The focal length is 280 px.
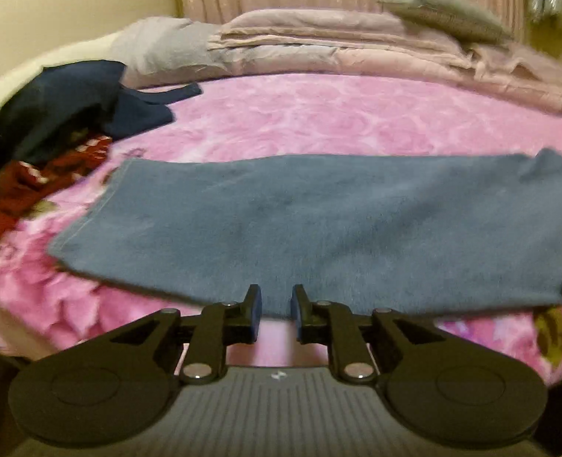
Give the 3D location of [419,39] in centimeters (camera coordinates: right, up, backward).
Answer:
(37.9, 51.5, -55.2)

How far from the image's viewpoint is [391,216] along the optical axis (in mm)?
206

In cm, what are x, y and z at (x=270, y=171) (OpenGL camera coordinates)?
(-1.1, 5.6, -26.8)

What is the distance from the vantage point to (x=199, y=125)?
422 millimetres

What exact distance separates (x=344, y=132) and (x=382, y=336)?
33.2cm

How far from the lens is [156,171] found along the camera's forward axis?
28.4 centimetres

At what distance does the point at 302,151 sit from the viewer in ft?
1.059

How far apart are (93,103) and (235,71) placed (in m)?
0.422

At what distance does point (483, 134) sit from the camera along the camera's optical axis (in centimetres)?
36.8

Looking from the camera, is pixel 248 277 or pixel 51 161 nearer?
pixel 248 277

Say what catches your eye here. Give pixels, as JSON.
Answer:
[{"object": "red patterned garment", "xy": [36, 181]}]

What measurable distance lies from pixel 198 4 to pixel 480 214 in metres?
2.095

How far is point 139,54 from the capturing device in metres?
0.679

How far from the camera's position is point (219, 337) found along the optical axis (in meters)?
0.077

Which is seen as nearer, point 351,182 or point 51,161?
point 351,182

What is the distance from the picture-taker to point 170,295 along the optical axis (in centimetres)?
18.0

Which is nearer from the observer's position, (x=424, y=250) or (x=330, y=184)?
(x=424, y=250)

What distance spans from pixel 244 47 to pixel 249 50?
0.81 inches
